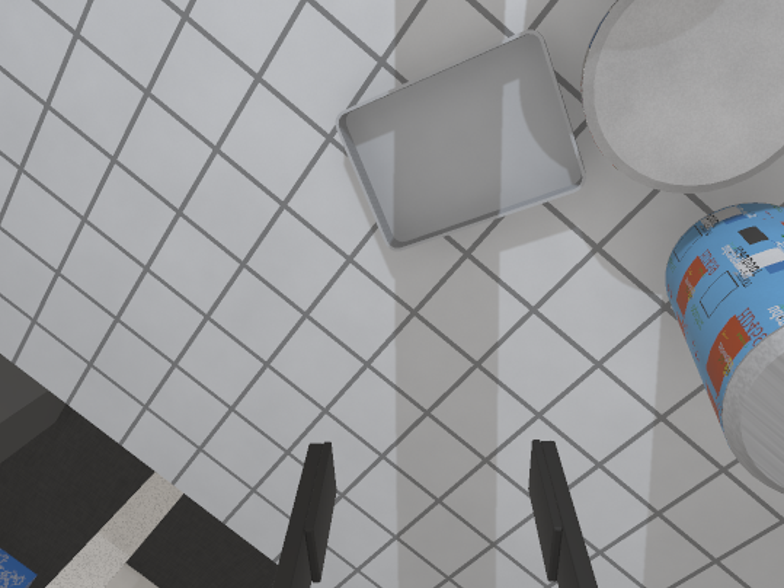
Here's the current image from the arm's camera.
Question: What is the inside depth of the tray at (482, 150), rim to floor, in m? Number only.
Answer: 0.011

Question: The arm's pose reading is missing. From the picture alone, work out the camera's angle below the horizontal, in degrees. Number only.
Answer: 63

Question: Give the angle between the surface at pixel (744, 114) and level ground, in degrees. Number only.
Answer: 0

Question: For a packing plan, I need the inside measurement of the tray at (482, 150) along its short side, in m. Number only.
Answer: 0.068

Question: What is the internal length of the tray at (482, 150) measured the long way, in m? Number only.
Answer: 0.096

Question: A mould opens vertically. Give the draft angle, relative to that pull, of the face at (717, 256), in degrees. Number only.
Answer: 0

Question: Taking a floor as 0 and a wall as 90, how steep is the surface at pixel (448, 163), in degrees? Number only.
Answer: 0

